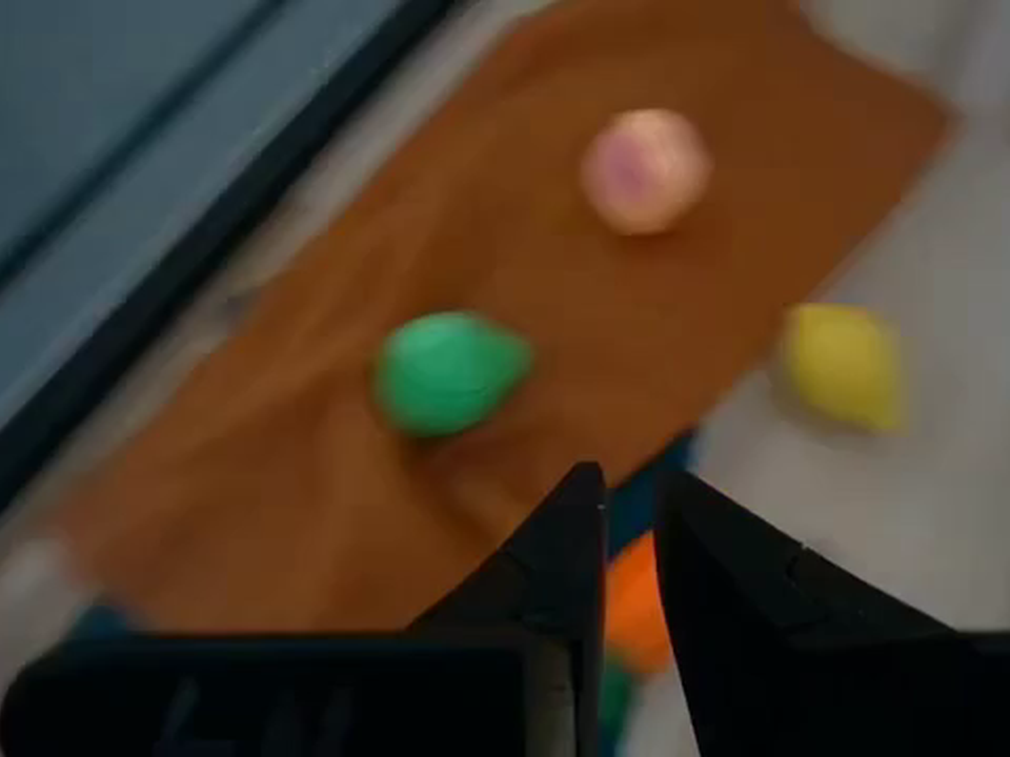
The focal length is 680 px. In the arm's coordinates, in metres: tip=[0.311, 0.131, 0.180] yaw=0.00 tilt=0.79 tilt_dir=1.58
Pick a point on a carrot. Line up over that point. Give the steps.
Carrot: pixel (632, 600)
Going straight down, the gripper lands at: (599, 626)
Error right in the picture ≈ 0.011 m
Error up in the picture ≈ 0.005 m
Picture right, in the arm's axes = (cos(yaw), sin(yaw)) = (cos(0.00), sin(0.00)) = (1.000, 0.000)
Picture up, in the arm's axes = (-sin(yaw), cos(yaw)) = (0.000, 1.000)
Move = error right × picture right + error up × picture up = 0.011 × (1.000, 0.000) + 0.005 × (0.000, 1.000) = (0.011, 0.005) m
Goal = tip + move = (0.311, 0.131) + (0.011, 0.005) = (0.322, 0.136) m
Distance to move = √(0.011² + 0.005²) = 0.012 m
Lined up to begin with (within 0.02 m)? 0.012 < 0.02, so yes
